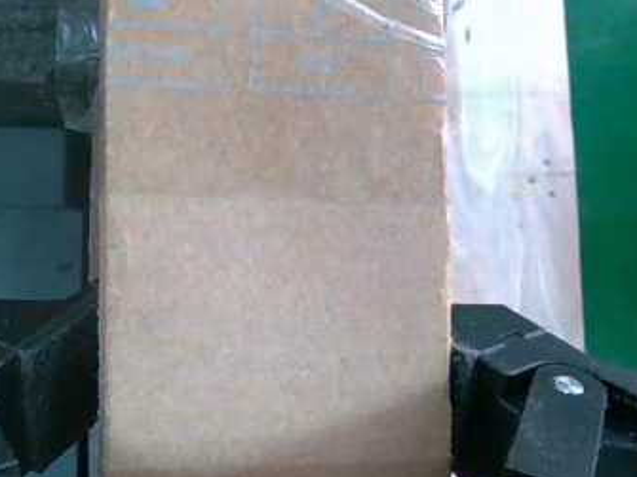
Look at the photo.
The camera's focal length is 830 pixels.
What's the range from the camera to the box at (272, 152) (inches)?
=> 4.7 in
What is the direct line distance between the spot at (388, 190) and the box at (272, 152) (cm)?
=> 1.8 cm
